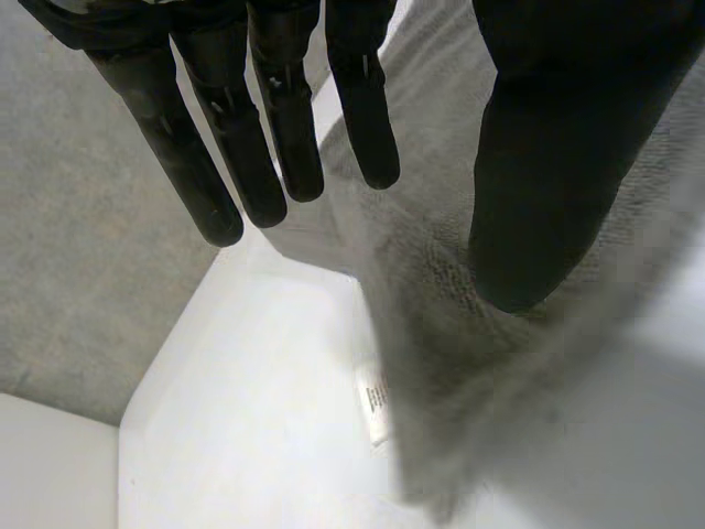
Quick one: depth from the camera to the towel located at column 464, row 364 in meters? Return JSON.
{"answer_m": 0.198}
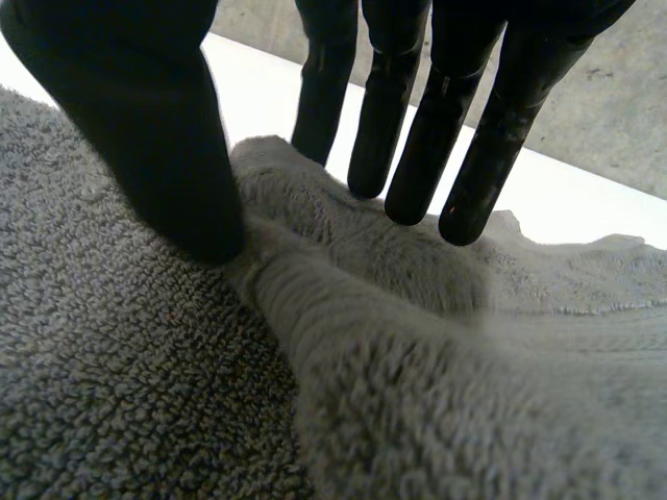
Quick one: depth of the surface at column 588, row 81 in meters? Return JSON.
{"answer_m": 0.491}
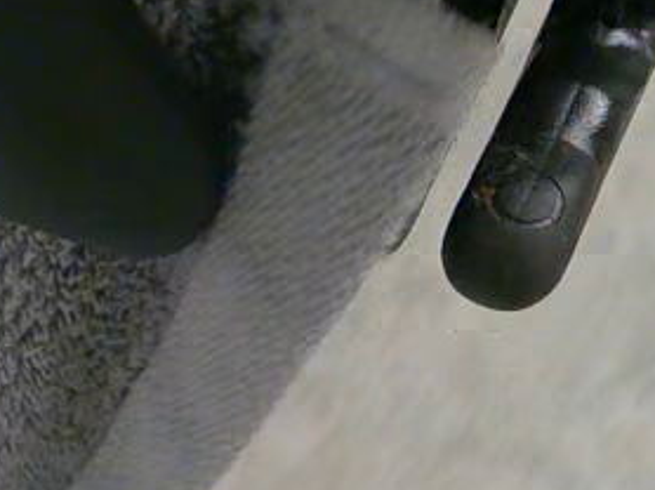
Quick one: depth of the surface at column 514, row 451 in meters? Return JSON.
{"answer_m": 0.595}
